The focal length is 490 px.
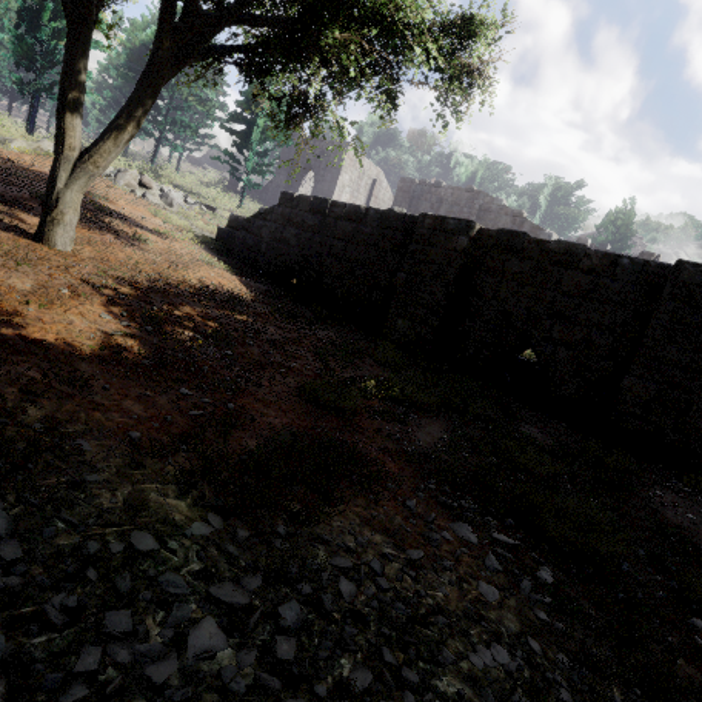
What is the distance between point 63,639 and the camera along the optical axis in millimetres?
2253

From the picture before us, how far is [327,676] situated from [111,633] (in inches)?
44.3

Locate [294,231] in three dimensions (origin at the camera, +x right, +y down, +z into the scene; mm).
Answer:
(-1551, -3210, 13594)

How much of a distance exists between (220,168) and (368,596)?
7555 centimetres

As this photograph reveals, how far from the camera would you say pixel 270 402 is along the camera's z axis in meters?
5.79

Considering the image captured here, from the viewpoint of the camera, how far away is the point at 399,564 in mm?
3658

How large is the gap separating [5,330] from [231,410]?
2.33 m

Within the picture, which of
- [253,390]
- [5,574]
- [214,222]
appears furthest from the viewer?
[214,222]

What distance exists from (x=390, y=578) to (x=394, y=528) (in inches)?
25.3

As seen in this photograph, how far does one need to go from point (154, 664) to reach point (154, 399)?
2912 millimetres

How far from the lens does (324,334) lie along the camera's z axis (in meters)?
9.87

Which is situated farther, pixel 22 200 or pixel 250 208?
pixel 250 208

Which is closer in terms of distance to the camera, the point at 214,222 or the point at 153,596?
the point at 153,596

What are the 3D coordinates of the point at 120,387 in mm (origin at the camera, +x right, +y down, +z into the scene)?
(-2265, 366, 4778)

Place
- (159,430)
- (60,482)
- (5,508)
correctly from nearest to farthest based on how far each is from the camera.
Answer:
(5,508) < (60,482) < (159,430)

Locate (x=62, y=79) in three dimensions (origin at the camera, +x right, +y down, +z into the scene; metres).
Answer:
(-4.36, -4.07, 7.57)

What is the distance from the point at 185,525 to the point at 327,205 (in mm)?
10889

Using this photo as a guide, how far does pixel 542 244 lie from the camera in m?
9.90

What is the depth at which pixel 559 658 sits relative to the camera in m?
3.23

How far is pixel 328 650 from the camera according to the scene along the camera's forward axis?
2698 mm

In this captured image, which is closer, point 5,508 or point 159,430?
point 5,508

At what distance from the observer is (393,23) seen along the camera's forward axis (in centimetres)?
888

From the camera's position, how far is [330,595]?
10.1ft
